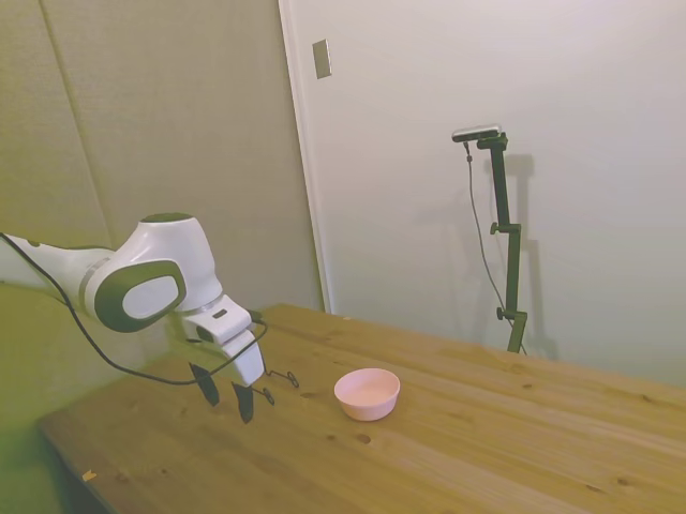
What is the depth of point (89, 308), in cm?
51.9
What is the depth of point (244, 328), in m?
0.608
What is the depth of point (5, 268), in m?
0.503
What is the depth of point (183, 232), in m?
0.567
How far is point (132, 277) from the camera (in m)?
0.508
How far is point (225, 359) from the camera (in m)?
0.613
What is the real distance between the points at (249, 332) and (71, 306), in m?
0.239
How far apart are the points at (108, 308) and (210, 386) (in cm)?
28.0
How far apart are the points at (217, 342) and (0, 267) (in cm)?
26.7
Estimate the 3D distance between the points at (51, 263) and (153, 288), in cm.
14.7
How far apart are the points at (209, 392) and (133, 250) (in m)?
0.309
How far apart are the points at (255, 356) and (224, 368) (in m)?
0.056
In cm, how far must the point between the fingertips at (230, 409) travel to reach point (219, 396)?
4.1
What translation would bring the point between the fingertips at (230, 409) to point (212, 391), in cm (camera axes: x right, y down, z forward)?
-3.6, -2.6, 1.5
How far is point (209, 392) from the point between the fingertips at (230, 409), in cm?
4.8
